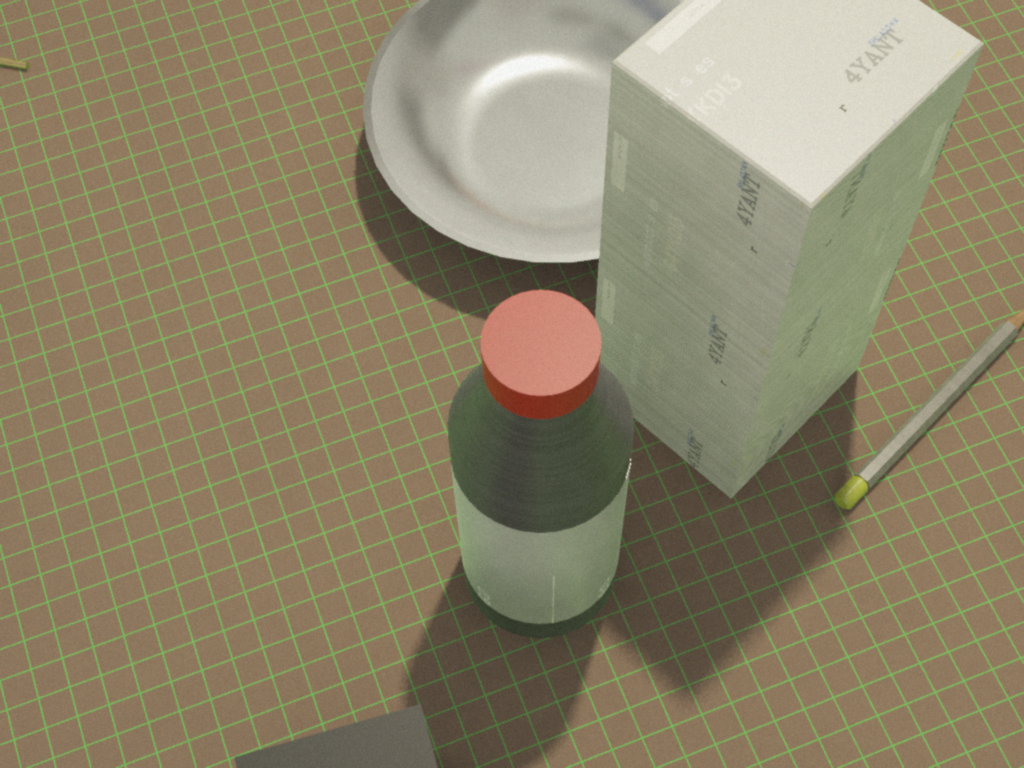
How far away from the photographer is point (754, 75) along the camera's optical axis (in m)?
0.39

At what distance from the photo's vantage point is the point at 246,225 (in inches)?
23.18

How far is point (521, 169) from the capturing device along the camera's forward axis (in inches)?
23.38

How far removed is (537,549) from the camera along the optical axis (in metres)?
0.44

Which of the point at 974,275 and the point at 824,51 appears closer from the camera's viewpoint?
the point at 824,51

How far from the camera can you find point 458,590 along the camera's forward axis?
0.52 meters

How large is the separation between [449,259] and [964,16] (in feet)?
0.77

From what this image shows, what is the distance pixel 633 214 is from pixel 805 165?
74 millimetres

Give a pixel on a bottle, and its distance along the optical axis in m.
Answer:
(540, 467), 0.406 m

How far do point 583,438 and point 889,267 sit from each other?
0.455 feet

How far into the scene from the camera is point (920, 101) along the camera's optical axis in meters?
0.39

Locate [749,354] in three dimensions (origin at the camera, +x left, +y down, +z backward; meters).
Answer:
(-0.069, -0.009, -0.451)

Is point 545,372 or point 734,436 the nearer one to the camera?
point 545,372

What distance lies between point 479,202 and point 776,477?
0.15 m

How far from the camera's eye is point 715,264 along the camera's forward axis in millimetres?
430

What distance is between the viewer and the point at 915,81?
39.3cm

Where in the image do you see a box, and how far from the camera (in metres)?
(763, 208), 0.392 metres

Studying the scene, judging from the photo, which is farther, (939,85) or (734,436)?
(734,436)

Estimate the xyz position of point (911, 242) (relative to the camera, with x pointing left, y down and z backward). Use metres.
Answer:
(-0.149, -0.053, -0.581)
